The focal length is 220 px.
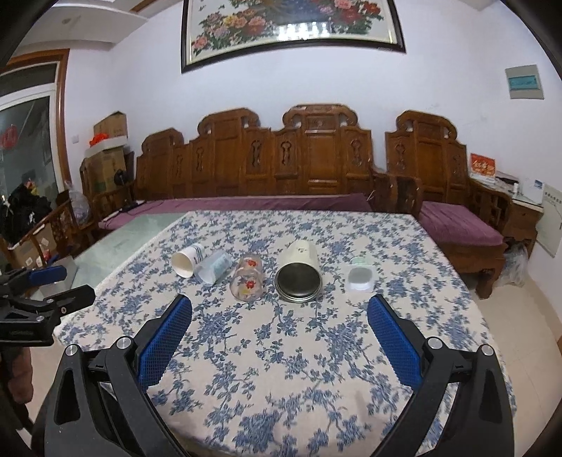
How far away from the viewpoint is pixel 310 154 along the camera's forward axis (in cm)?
140.5

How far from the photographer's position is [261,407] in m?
0.22

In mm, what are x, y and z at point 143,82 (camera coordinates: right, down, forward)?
(-1358, -1544, 1414)

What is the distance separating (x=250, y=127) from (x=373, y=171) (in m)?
0.93

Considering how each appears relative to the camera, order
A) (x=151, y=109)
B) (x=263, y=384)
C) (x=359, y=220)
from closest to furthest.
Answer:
(x=263, y=384), (x=359, y=220), (x=151, y=109)

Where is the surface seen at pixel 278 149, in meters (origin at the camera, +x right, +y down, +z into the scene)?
(-0.012, -0.615, 1.447)

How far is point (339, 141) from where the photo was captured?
1337 mm

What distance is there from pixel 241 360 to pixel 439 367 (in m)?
0.31

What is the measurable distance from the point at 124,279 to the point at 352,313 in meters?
0.59

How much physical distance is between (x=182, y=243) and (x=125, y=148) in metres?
1.99

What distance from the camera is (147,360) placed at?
0.06m

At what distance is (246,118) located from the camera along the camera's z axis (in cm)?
143.7

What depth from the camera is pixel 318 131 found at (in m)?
1.35

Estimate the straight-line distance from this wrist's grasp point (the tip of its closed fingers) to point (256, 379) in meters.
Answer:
0.22

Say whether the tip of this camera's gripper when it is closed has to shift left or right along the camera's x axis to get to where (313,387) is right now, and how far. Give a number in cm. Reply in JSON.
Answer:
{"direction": "right", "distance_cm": 4.6}

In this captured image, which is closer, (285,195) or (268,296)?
(268,296)

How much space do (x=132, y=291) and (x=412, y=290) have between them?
67.3cm

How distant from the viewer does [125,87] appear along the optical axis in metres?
1.46

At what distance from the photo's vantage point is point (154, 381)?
6.3cm

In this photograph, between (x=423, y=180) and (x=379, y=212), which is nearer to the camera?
(x=379, y=212)

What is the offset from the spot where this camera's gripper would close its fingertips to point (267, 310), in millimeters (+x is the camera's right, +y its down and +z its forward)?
(-26, 105, 270)

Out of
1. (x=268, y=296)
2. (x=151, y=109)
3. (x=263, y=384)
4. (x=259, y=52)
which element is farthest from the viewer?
(x=151, y=109)

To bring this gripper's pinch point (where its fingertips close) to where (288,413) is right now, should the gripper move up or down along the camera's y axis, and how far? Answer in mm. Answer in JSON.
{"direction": "down", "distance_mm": 195}

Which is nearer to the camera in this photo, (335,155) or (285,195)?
(335,155)

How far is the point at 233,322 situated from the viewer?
0.38 m

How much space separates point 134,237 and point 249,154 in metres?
1.03

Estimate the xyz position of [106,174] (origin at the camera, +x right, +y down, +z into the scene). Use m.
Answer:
(-1.627, -0.586, 1.484)
